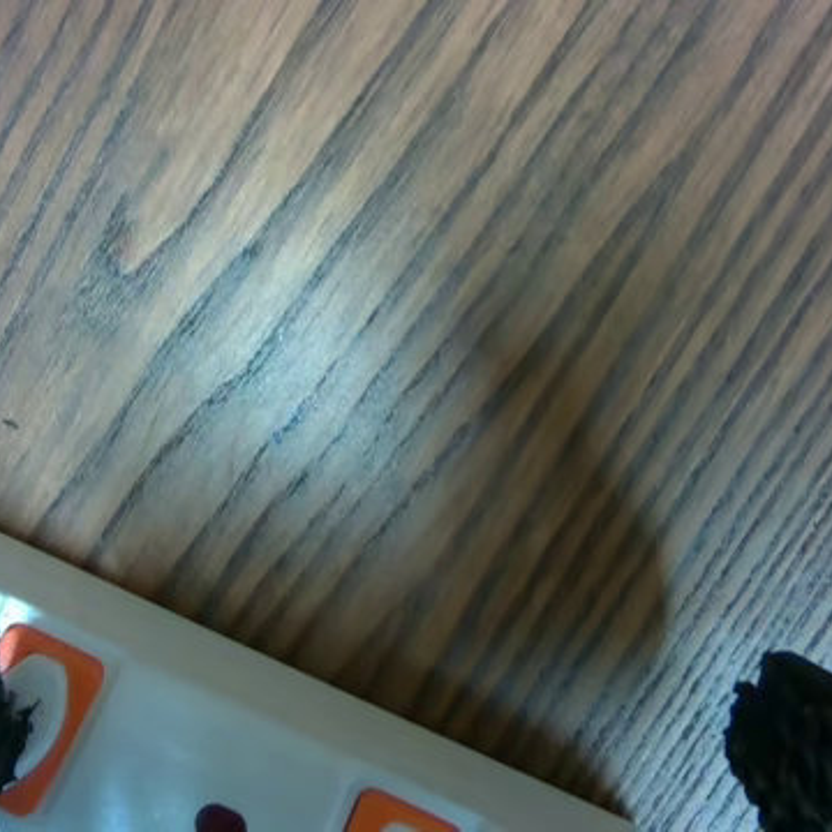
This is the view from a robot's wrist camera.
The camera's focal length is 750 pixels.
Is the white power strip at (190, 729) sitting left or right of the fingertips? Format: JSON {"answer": "left"}
